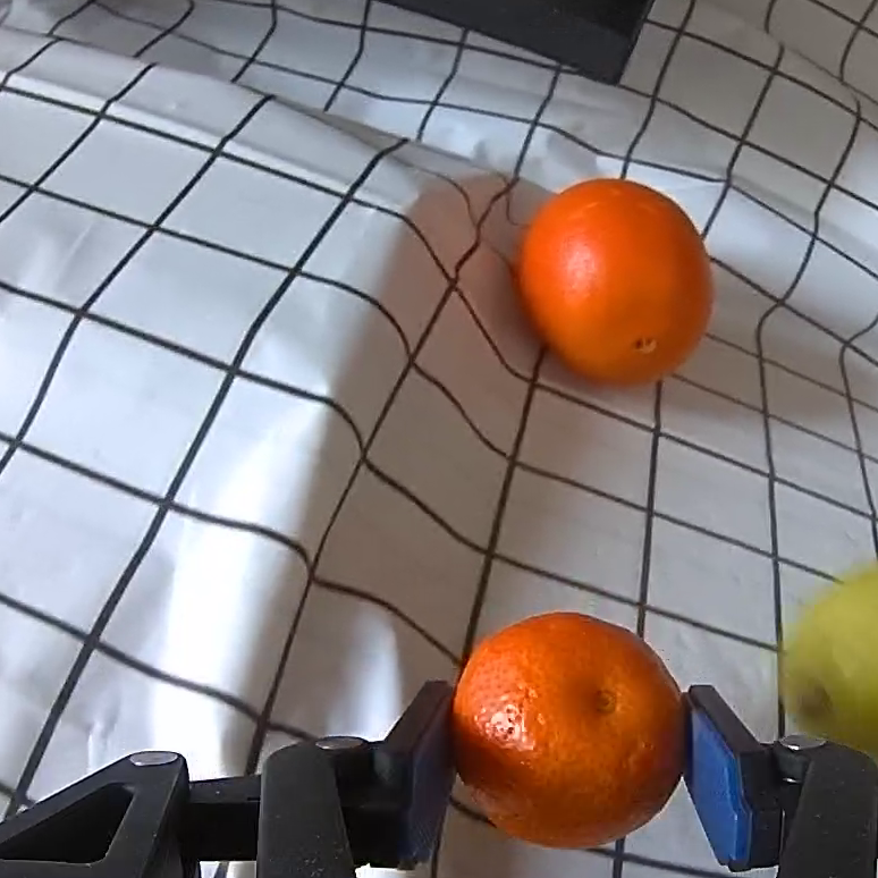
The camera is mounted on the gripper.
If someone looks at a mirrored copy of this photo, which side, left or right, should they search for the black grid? right
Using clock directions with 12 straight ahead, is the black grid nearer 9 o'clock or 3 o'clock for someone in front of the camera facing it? 3 o'clock
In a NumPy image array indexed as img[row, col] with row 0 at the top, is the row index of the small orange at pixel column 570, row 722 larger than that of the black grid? yes
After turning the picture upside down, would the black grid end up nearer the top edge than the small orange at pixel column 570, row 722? no
